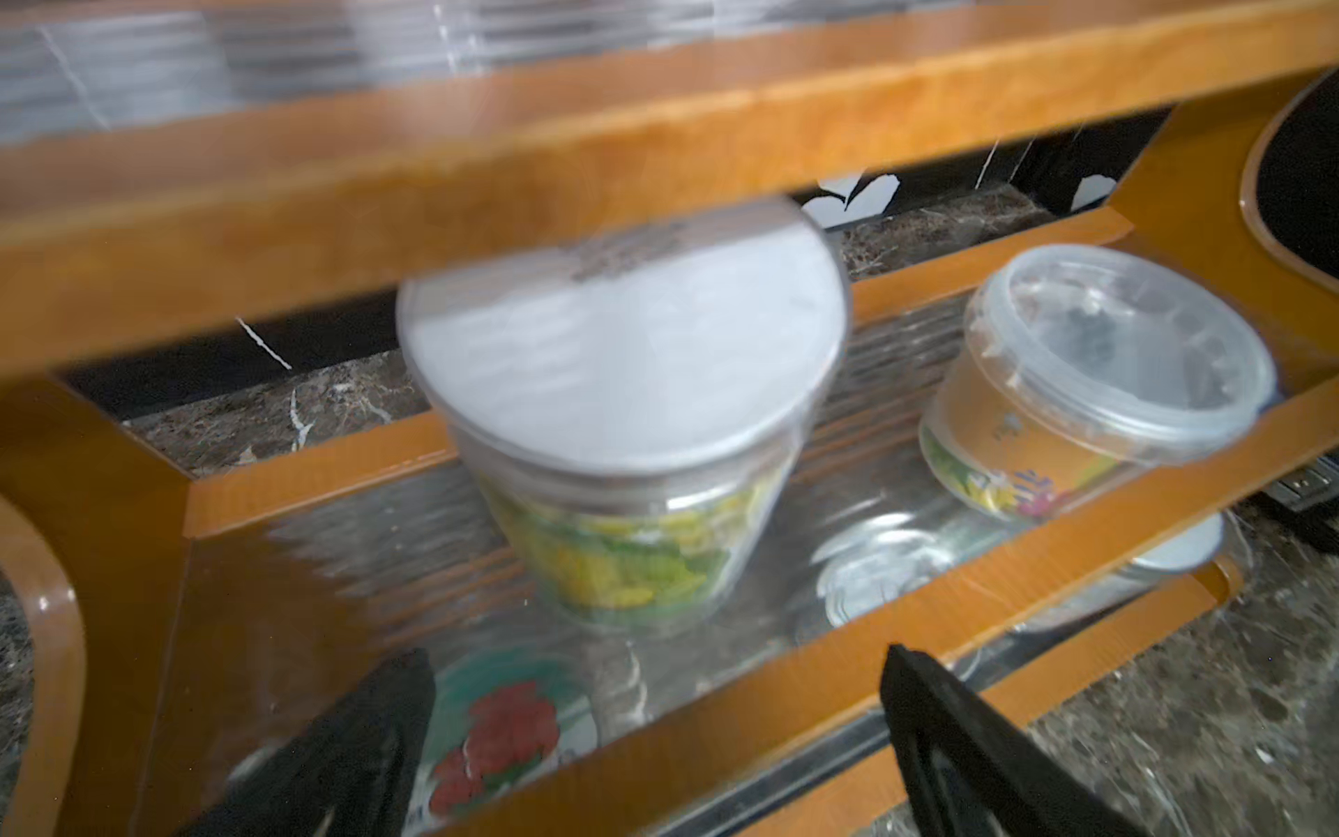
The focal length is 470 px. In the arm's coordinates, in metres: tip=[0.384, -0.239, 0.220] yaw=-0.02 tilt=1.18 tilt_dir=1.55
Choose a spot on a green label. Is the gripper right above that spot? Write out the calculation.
Green label: at (642, 561)
Spot straight below the gripper: (656, 713)
Gap right in the image: about -0.003 m
Gap up in the image: about 0.015 m
Image right, in the arm's axes = (cos(yaw), sin(yaw)) = (cos(-0.02), sin(-0.02)) = (1.000, -0.020)
Image up, in the arm's axes = (-sin(yaw), cos(yaw)) = (0.020, 1.000)
Move = gap right * image right + gap up * image up = -0.003 * (1.000, -0.020) + 0.015 * (0.020, 1.000) = (-0.003, 0.015) m
Goal = tip + move = (0.384, -0.239) + (-0.003, 0.015) = (0.381, -0.224) m
Distance to move = sqrt((-0.003)^2 + 0.015^2) = 0.015 m
Lined up (within 0.02 m)? 0.015 < 0.02, so yes
